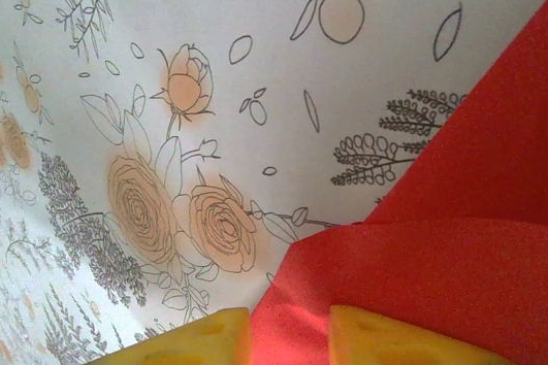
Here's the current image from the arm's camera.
left/right distance from the fingertips to the red paper at (x=513, y=280)
Roughly is fine. -> Right 0.03m.
To get the red paper at (x=513, y=280) straight ahead of the gripper, up or down in its camera view? -> Up.
